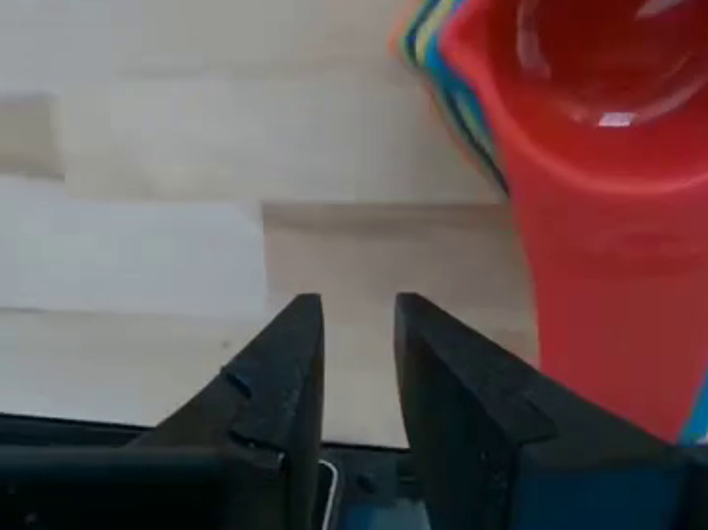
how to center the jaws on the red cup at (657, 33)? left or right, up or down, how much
5.4cm to the right, 4.7cm up
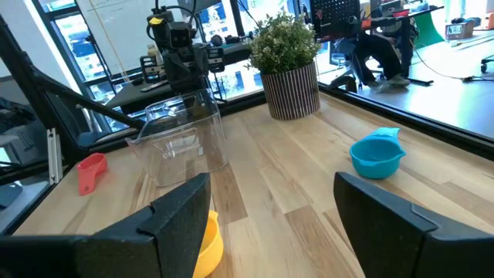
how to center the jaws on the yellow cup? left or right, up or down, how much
5.4cm to the left, 14.4cm down
